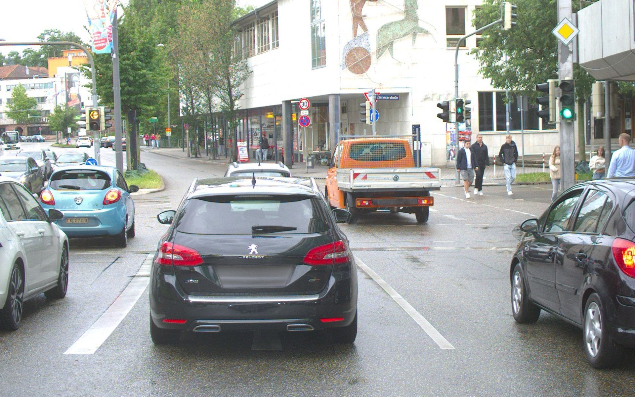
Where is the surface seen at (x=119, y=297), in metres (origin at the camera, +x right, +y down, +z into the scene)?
(-2.30, 1.20, 13.31)

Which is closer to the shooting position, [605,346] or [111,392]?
[111,392]

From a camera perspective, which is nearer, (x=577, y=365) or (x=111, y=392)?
(x=111, y=392)

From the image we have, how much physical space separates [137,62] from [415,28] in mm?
15056

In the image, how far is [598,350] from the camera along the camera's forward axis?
864 centimetres

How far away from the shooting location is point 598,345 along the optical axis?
8689 mm

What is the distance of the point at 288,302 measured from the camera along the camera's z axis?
8872 millimetres

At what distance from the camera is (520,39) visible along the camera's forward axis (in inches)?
1663

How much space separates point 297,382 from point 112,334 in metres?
2.82

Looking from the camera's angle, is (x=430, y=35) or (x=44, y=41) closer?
(x=44, y=41)

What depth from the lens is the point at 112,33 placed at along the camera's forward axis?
4481 centimetres

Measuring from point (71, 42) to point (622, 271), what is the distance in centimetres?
3536

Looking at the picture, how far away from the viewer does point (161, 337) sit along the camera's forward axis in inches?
372

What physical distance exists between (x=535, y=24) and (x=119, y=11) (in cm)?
1614

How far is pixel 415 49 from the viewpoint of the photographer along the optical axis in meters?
55.6

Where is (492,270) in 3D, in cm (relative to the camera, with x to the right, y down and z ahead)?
(253, 108, 1621)

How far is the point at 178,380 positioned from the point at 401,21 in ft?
158

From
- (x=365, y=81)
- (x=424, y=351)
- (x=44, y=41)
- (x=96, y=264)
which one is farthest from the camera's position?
(x=365, y=81)

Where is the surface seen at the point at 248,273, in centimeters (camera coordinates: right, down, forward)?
(-52, 62, 887)

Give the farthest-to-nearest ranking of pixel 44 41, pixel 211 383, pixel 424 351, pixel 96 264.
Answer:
pixel 44 41 → pixel 96 264 → pixel 424 351 → pixel 211 383

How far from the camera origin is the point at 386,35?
55.2m

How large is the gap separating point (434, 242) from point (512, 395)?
13.3 meters

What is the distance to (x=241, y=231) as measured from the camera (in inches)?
353
